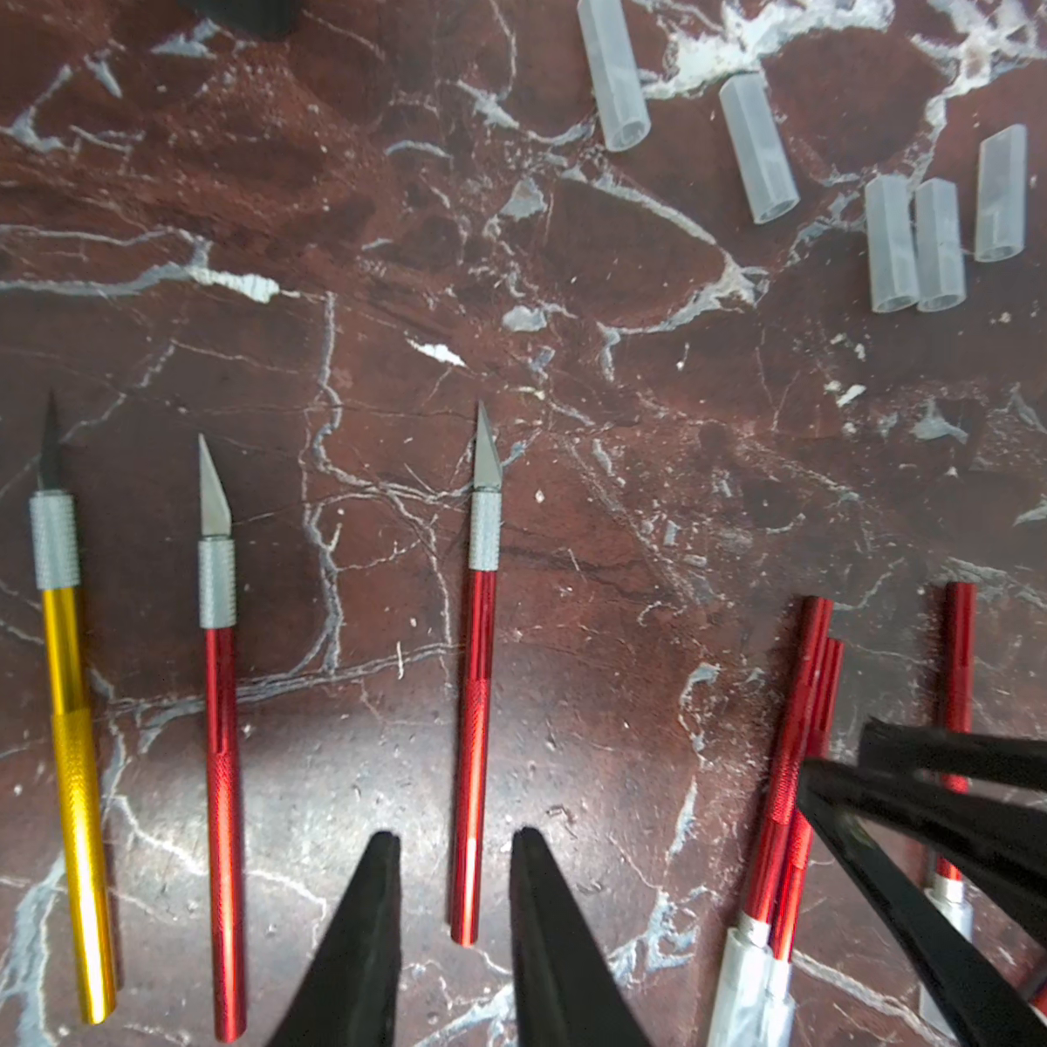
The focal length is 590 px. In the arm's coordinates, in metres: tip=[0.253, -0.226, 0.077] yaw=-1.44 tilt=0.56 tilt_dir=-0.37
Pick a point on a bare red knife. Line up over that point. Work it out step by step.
Bare red knife: at (487, 470)
Spot straight below the gripper: (381, 727)
Error right in the image ≈ 0.028 m
Error up in the image ≈ 0.065 m
Image right, in the arm's axes = (cos(yaw), sin(yaw)) = (cos(-1.44), sin(-1.44)) = (0.130, -0.991)
Image up, in the arm's axes = (-sin(yaw), cos(yaw)) = (0.991, 0.130)
Move = error right · image right + error up · image up = 0.028 · (0.130, -0.991) + 0.065 · (0.991, 0.130) = (0.068, -0.019) m
Target = tip + move = (0.253, -0.226) + (0.068, -0.019) = (0.321, -0.245) m
Distance to move = √(0.068² + (-0.019)²) = 0.071 m
Lined up before moving (within 0.02 m)? 0.071 ≥ 0.02, so no
